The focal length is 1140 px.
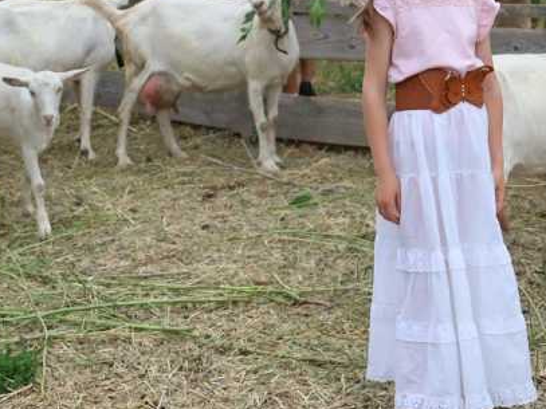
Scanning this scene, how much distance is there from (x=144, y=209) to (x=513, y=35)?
2.52 metres

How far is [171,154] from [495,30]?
256 centimetres

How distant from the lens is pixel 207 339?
4.73m

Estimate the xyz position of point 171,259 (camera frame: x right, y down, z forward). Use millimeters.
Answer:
(-524, 282, 5893)

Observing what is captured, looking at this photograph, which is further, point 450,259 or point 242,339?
point 242,339

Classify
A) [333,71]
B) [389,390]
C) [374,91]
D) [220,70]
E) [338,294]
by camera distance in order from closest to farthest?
[374,91] < [389,390] < [338,294] < [220,70] < [333,71]

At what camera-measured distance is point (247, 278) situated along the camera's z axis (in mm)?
5527

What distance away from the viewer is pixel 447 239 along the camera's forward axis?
3.50 meters

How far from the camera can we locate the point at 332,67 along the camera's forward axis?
33.2 feet

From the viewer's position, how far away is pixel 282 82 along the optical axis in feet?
25.5

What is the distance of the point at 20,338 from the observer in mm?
4706

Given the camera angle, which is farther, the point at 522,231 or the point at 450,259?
the point at 522,231

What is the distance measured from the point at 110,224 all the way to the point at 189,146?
221 cm

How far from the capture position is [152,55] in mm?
8165

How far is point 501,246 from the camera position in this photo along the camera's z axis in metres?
3.58

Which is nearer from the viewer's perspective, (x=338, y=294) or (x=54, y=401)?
(x=54, y=401)

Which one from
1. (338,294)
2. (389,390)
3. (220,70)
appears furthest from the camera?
(220,70)

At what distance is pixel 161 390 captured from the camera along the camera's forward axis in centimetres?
423

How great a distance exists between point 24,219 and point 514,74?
3.10 m

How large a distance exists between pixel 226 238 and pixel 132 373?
6.22 feet

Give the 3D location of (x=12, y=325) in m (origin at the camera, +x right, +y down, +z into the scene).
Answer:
(-1.13, 0.52, 4.97)

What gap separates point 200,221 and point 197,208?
32 cm

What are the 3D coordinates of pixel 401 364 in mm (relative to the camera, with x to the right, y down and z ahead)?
(401, 496, 3593)
